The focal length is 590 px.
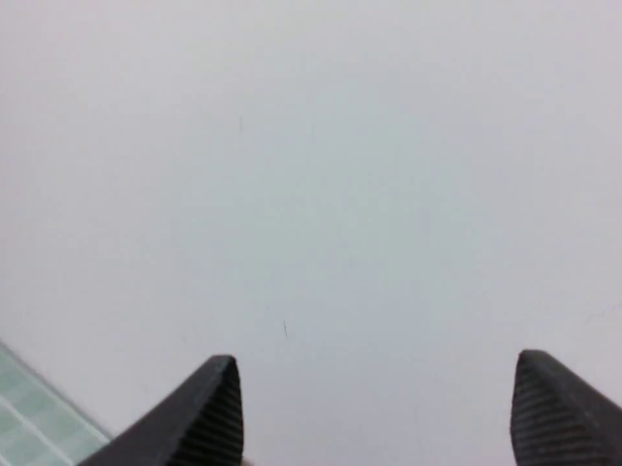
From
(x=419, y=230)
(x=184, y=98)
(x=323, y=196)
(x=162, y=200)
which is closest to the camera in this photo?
(x=419, y=230)

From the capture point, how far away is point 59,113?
0.511m

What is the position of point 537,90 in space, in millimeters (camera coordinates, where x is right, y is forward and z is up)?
(108, 276, 69)

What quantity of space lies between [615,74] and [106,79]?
14.14 inches

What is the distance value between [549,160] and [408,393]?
0.184 metres

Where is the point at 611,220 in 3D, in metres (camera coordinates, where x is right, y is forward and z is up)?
(0.145, 0.275, 0.006)

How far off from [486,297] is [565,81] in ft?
0.410

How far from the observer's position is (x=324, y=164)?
0.366 meters

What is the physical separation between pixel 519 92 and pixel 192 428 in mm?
245

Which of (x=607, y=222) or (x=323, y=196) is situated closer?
(x=607, y=222)

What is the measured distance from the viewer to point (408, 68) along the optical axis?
0.312 meters

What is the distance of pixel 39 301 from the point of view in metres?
0.633

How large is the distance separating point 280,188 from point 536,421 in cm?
30.6

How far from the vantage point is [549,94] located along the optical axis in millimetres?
273

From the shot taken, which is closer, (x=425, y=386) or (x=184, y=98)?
(x=425, y=386)

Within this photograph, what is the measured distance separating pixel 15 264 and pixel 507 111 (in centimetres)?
53.9

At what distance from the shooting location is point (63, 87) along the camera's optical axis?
1.610 ft

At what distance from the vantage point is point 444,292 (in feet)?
1.130

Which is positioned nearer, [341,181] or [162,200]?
[341,181]

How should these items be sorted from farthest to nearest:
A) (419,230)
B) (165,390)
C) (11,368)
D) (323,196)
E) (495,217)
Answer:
(11,368) > (165,390) > (323,196) > (419,230) > (495,217)

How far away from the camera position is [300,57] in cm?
35.0

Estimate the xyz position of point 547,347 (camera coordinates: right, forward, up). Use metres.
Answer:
(0.131, 0.316, -0.064)

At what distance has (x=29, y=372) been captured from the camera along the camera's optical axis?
718mm
